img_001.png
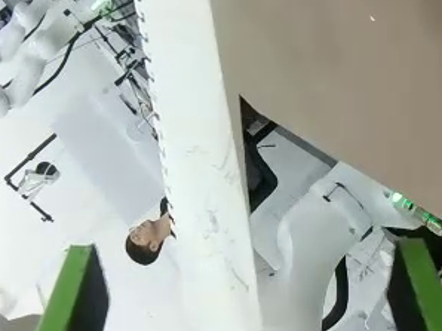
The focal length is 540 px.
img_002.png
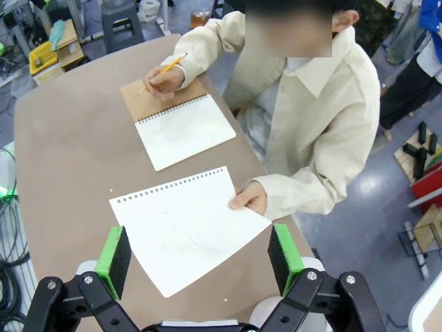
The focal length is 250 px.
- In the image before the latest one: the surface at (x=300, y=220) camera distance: 772 millimetres.
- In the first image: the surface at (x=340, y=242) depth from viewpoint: 758 millimetres.
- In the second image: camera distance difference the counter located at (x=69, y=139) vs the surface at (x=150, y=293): 111 millimetres.
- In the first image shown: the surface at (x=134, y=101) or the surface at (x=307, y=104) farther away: The surface at (x=134, y=101).
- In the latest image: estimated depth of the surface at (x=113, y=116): 593 millimetres.
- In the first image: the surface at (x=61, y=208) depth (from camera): 2632 millimetres.
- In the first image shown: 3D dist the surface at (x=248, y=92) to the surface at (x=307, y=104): 201 millimetres.
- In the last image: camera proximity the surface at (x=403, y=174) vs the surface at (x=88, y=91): The surface at (x=88, y=91).
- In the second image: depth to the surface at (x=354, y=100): 437 millimetres.
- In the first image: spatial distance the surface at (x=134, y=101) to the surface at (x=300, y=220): 1960 millimetres.
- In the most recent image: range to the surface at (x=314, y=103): 506 millimetres.
